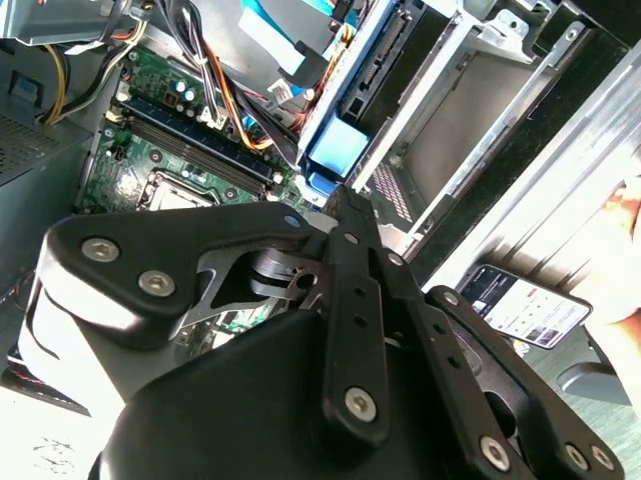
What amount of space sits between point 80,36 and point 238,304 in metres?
0.222

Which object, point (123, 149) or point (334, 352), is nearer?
point (334, 352)

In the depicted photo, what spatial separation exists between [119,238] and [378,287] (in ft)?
0.194

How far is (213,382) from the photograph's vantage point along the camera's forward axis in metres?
0.064

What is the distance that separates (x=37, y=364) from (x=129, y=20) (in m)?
0.285

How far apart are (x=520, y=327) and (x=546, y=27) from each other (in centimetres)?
38.2

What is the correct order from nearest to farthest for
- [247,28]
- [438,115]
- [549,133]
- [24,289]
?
[247,28]
[549,133]
[438,115]
[24,289]

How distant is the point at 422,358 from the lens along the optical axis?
0.085m

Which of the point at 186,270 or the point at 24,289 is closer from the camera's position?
the point at 186,270

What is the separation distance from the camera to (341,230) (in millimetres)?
123

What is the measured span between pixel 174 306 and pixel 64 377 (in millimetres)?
28

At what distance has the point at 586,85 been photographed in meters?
0.180

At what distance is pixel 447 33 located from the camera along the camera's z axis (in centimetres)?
19.0

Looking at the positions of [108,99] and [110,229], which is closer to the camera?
[110,229]

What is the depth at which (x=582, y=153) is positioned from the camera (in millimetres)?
374

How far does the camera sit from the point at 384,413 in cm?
6.4

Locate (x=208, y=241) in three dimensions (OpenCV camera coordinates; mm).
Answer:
(-25, 1, 90)

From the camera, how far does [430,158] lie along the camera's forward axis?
30.9cm

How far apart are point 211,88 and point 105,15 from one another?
0.077 meters

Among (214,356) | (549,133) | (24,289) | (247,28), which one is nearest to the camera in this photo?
(214,356)

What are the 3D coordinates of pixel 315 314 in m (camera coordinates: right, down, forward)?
(-0.001, 0.017, 0.090)

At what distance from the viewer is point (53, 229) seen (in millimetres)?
72

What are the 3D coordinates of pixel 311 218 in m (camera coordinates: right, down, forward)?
(-0.002, -0.006, 0.129)
